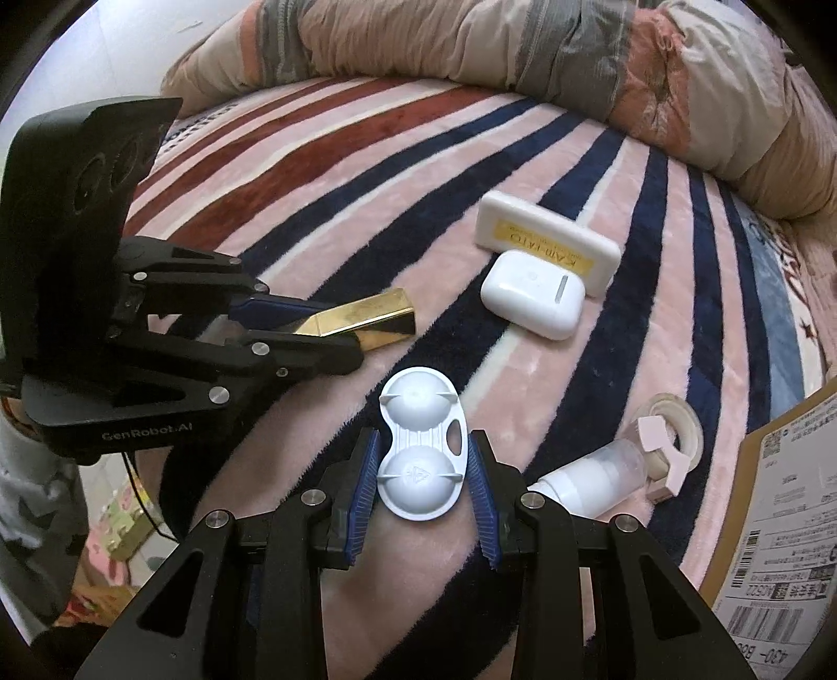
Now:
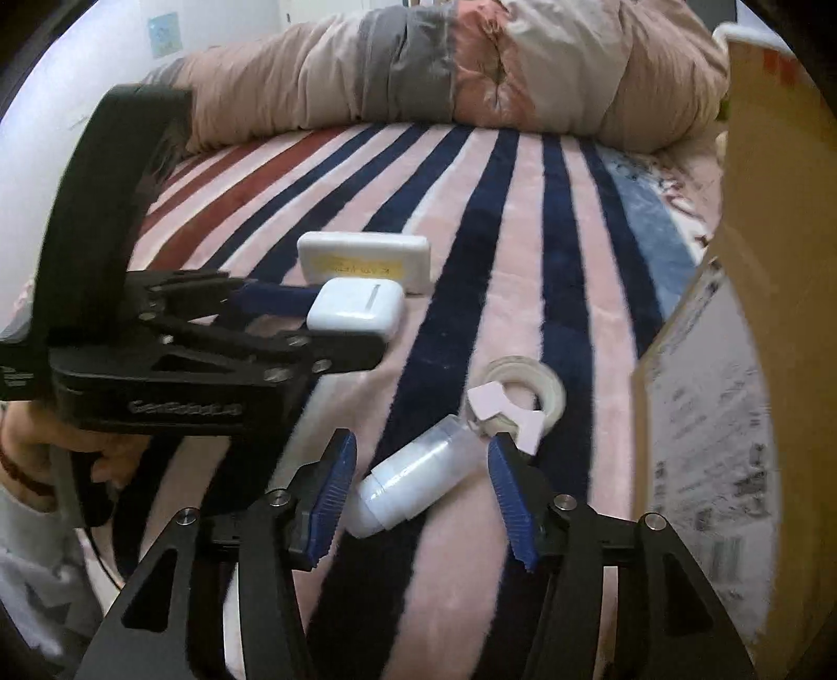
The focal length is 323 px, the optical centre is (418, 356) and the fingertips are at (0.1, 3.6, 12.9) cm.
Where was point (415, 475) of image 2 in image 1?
[589, 490]
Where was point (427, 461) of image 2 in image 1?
[601, 480]
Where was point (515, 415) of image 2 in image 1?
[669, 454]
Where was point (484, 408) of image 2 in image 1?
[649, 440]
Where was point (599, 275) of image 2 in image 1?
[733, 335]
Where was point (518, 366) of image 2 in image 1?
[675, 406]
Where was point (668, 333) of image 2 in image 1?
[794, 421]
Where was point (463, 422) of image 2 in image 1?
[634, 449]
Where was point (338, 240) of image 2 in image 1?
[529, 211]
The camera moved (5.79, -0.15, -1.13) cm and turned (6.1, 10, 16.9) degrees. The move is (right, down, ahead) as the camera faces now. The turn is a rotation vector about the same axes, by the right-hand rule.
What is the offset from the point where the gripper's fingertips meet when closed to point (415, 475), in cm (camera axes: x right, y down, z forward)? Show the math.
Match in image 1: (589, 490)
Lens distortion: too large to triangulate
Depth by eye ≈ 11.2 cm
Right of the camera ≈ -0.1 cm
Down from the camera ≈ 4.3 cm
Offset = (right, down, depth) − fingertips = (-0.1, 4.3, 11.2) − (0.1, 3.6, 12.9) = (-0.2, 0.7, -1.7) cm
Between the fingers? yes
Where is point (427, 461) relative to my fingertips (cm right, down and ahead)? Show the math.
Match in image 1: (601, 480)
Lens distortion: too large to triangulate
Depth by eye ≈ 11.5 cm
Right of the camera ≈ 0.3 cm
Down from the camera ≈ 3.9 cm
Offset = (right, down, depth) − fingertips = (0.3, 3.9, 11.5) − (0.1, 3.6, 12.9) = (0.2, 0.3, -1.4) cm
Between the fingers? yes
